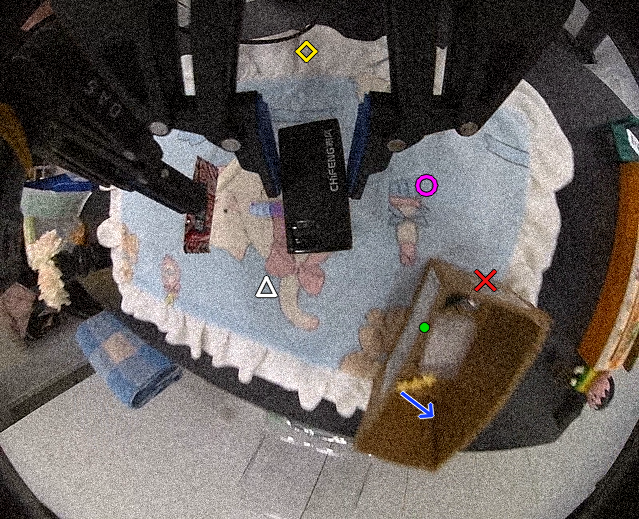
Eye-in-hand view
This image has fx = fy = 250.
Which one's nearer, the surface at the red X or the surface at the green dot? surface at the green dot
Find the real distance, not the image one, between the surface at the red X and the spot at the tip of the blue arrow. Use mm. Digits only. 192
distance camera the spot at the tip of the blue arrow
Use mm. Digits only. 245
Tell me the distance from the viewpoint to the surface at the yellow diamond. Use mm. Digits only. 244
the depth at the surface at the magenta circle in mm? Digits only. 245
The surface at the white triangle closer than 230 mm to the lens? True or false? False
